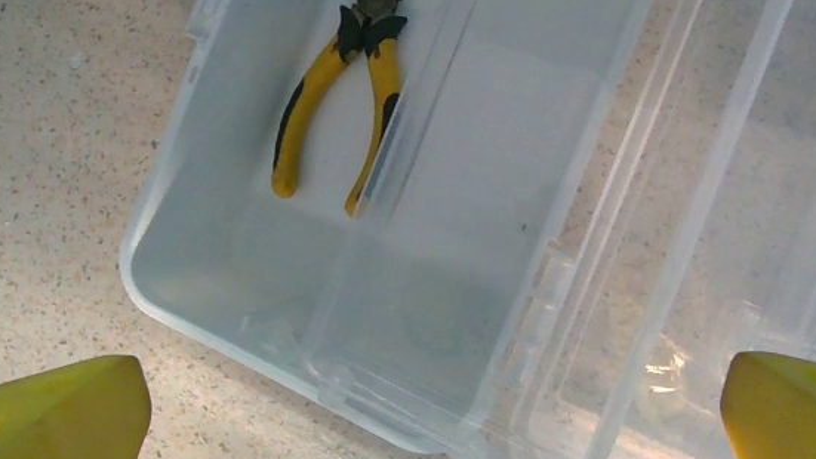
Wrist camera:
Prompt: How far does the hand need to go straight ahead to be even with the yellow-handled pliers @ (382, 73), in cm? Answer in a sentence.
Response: To be level with the yellow-handled pliers @ (382, 73), the gripper must still advance 19.5 cm.

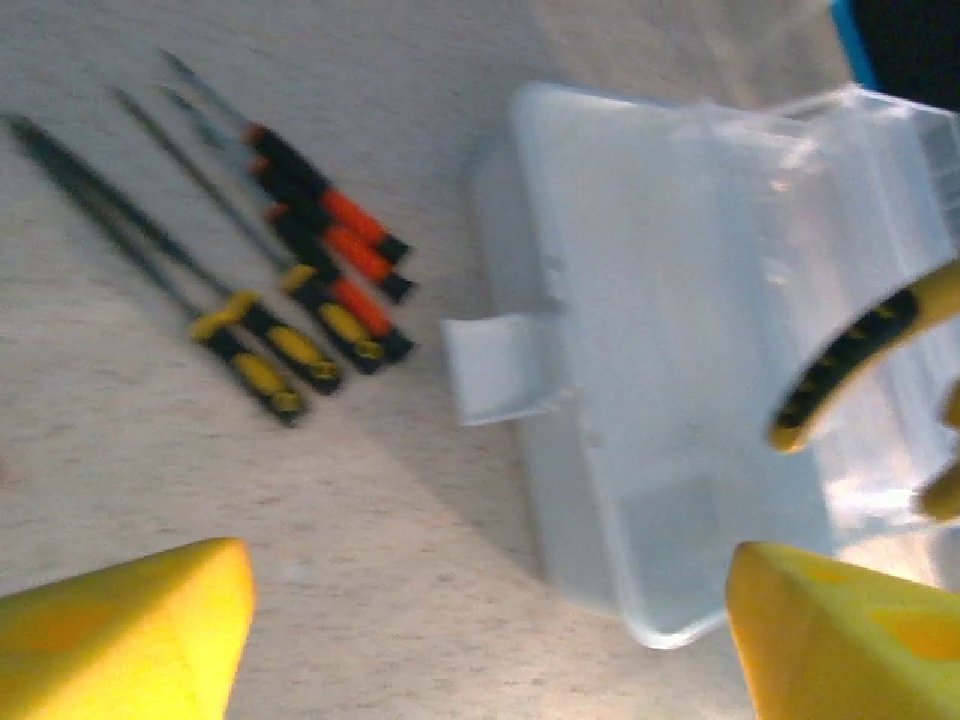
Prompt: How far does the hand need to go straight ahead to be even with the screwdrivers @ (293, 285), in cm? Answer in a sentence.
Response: To be level with the screwdrivers @ (293, 285), the gripper must still advance 18.5 cm.

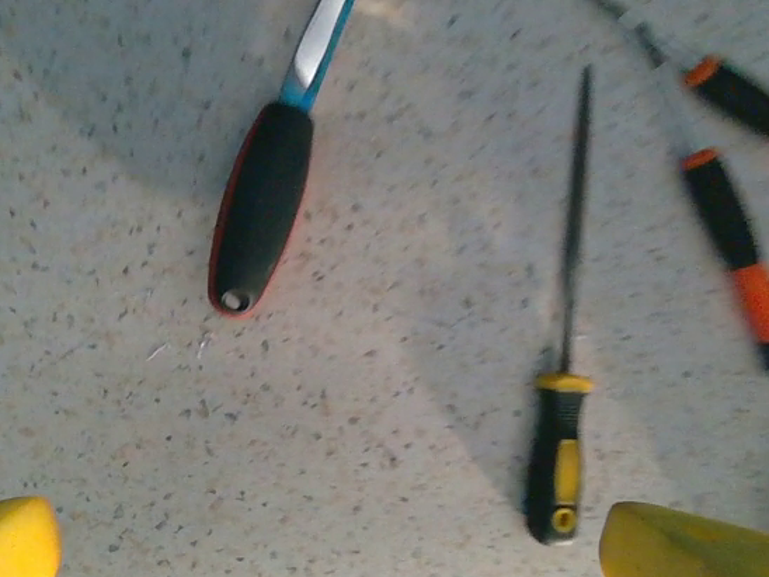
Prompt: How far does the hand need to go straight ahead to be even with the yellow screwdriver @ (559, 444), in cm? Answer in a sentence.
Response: To be level with the yellow screwdriver @ (559, 444), the gripper must still advance 8.5 cm.

